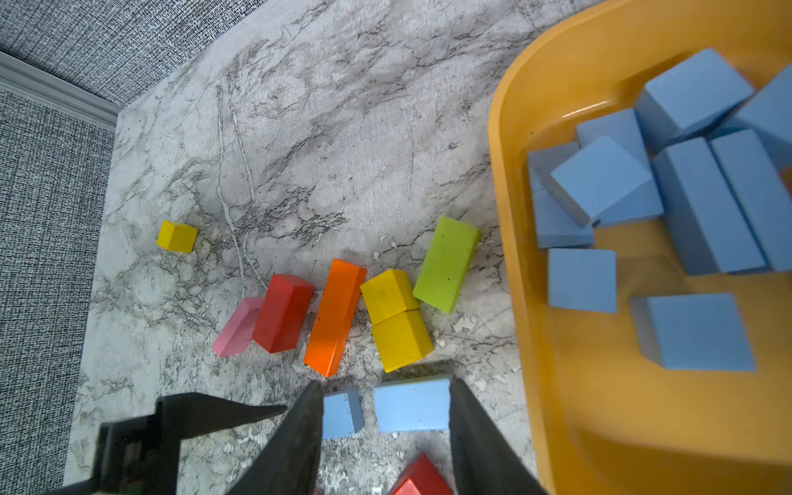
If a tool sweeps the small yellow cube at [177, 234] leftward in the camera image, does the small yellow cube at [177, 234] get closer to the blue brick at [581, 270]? No.
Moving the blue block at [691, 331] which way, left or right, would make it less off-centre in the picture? Left.
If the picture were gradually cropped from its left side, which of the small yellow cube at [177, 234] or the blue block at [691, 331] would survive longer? The blue block.
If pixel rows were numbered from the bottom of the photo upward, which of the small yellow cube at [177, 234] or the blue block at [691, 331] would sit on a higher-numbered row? The small yellow cube.
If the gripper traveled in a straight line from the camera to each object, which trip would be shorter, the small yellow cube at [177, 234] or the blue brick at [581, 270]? The blue brick.
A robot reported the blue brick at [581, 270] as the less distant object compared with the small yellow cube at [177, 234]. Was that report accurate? Yes.
